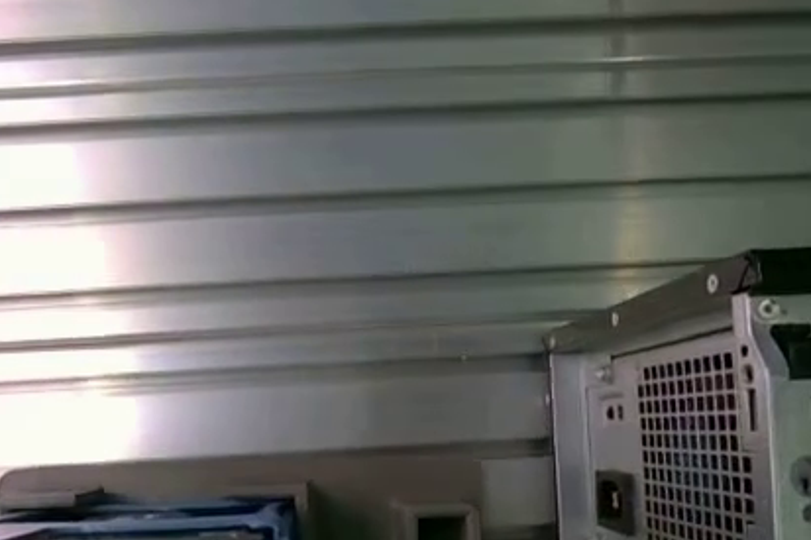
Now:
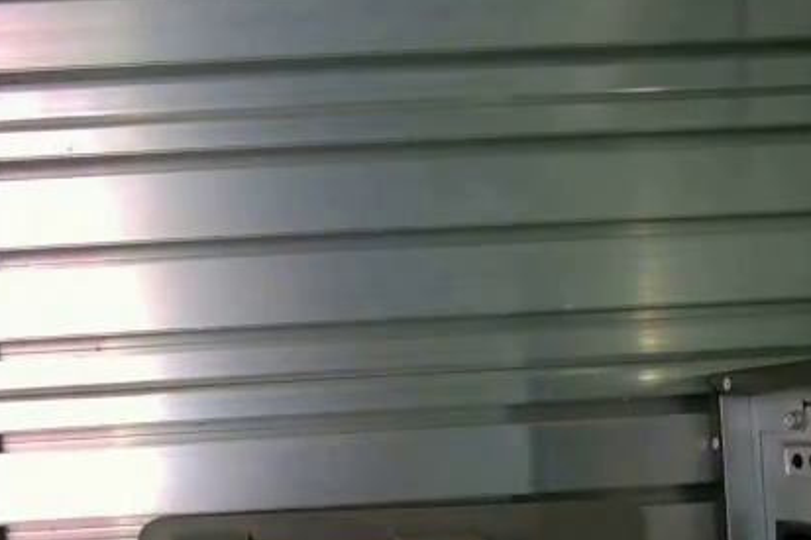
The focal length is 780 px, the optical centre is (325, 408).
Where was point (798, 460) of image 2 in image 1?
[610, 412]
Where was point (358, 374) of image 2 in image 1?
[209, 334]
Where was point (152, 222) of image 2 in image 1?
[22, 191]
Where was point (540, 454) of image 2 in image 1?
[382, 411]
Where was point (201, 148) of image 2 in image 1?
[63, 121]
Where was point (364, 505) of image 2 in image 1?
[213, 458]
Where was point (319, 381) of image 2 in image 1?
[172, 341]
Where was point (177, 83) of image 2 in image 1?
[41, 60]
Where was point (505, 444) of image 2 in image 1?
[349, 401]
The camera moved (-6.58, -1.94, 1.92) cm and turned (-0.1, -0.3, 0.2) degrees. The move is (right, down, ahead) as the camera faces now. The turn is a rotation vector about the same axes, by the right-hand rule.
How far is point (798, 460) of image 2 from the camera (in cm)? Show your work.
In image 1: (610, 412)
Lens distortion: small
Without the rotation = (610, 412) rotated by (0.1, 0.3, -0.2) degrees = (615, 410)
Parallax in x = 615 − 798 = -183 px
Pixels from centre = 615 − 325 = 290 px
Depth = (focal length × move right − pixels from centre × move ahead) / parallax = (780 × (-6.58) − 290 × 1.92) / (-183) = (-5132.4 − 556.8) / (-183) = -5689.2 / (-183) = 31.1 cm
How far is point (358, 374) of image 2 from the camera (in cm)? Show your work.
In image 1: (209, 334)
Lens distortion: small
Without the rotation = (209, 334) rotated by (0.1, 0.3, -0.2) degrees = (213, 333)
Parallax in x = 213 − 358 = -145 px
Pixels from centre = 213 − 325 = -112 px
Depth = (focal length × move right − pixels from centre × move ahead) / parallax = (780 × (-6.58) − (-112) × 1.92) / (-145) = (-5132.4 − (-215.04)) / (-145) = -4917.36 / (-145) = 33.9 cm
